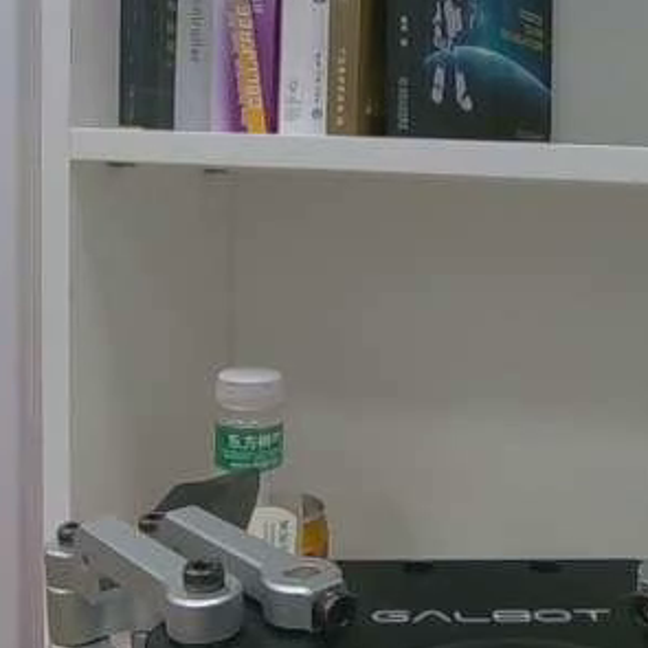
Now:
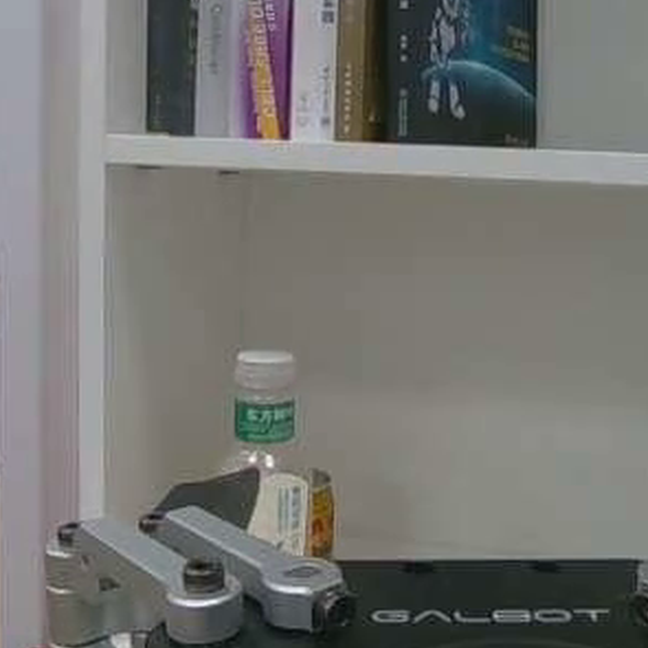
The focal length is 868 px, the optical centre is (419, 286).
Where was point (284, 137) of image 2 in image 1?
[271, 130]
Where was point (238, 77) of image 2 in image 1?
[221, 65]
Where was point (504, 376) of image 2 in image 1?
[514, 393]
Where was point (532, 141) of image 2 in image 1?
[546, 135]
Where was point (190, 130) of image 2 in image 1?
[168, 124]
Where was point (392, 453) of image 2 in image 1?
[393, 475]
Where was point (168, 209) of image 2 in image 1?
[145, 211]
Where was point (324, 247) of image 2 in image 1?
[319, 252]
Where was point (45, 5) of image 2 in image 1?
out of view
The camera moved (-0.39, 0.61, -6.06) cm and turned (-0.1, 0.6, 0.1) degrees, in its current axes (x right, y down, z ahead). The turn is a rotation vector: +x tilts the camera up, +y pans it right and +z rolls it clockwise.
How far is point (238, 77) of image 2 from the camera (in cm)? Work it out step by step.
Same point in image 1: (221, 65)
Lens distortion: small
With the camera's turn undone = (221, 65) rotated by (0.1, -0.6, -0.1) degrees = (211, 63)
Disparity in x = 211 − 238 = -27 px
Pixels from centre = 211 − 419 = -208 px
Depth = (focal length × move right − pixels from centre × move ahead) / disparity = (868 × (-0.39) − (-208) × (-6.06)) / (-27) = (-338.52 − 1260.48) / (-27) = -1599 / (-27) = 59.2 cm
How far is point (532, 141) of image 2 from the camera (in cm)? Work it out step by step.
Same point in image 1: (546, 135)
Lens distortion: small
With the camera's turn undone = (546, 135) rotated by (0.1, -0.6, -0.1) degrees = (537, 133)
Disparity in y = 133 − 141 = -8 px, too small to triangulate
Estimated depth ≈ 66.7 cm
